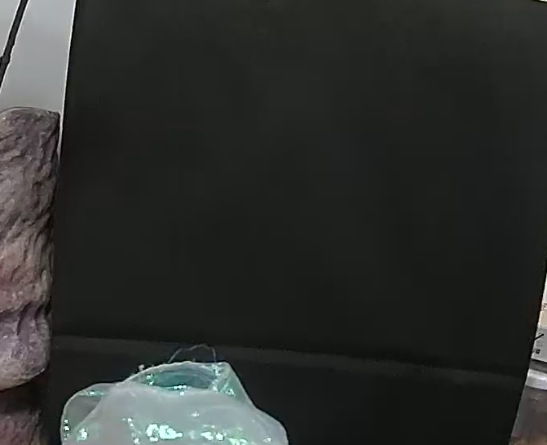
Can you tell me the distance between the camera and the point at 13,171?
10.96 inches

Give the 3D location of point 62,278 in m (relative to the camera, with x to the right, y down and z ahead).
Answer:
(-0.102, 0.025, 0.283)

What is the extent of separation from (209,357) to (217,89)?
0.13m

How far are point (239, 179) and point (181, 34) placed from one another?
0.08m

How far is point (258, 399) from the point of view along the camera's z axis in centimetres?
29.7

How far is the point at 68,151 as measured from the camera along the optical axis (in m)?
0.28

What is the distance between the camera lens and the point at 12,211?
28.1 cm

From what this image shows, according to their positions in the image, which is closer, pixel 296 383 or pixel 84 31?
pixel 84 31

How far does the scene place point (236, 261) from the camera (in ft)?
0.96

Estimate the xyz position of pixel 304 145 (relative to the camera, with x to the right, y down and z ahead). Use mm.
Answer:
(15, -37, 291)

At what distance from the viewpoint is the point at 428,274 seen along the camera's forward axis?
29.8 cm

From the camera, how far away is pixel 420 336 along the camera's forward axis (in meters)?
0.30

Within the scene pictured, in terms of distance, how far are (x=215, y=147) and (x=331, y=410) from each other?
14.3 centimetres

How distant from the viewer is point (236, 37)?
285 mm

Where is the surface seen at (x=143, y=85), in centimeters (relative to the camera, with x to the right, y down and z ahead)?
(-5.9, -6.7, 28.1)

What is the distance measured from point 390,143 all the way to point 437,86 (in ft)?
0.13

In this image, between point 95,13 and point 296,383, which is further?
point 296,383

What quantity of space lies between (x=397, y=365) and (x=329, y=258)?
6.5 centimetres

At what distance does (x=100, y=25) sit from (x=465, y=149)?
185 mm

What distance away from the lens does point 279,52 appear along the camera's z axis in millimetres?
287
